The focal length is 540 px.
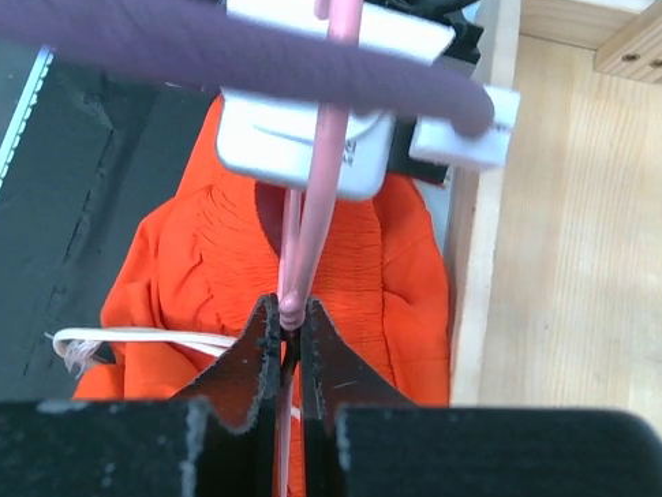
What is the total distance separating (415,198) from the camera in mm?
349

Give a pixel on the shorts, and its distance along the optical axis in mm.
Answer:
(386, 284), 335 mm

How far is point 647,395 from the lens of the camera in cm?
37.4

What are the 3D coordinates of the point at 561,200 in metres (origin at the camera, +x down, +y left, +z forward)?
(-0.035, -0.166, 0.395)

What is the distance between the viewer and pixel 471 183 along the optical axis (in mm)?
351

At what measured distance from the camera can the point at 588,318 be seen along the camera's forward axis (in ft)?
1.248

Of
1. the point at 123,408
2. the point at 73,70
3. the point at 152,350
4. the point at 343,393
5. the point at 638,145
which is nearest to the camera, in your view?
the point at 123,408

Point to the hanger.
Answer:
[318,190]

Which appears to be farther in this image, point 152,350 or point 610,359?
point 610,359

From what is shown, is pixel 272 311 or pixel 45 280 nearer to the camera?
pixel 272 311

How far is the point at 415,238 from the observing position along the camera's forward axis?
0.338m

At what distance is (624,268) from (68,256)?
38.5cm

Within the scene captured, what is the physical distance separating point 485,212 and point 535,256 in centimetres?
7.5

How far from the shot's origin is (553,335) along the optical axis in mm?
375

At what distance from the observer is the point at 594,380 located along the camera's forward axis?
1.221ft

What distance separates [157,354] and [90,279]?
0.089 m

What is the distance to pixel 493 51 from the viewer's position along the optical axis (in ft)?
1.191

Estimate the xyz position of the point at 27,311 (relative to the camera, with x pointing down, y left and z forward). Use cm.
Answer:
(4.1, 19.7, 33.3)

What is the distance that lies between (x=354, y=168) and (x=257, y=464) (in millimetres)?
86
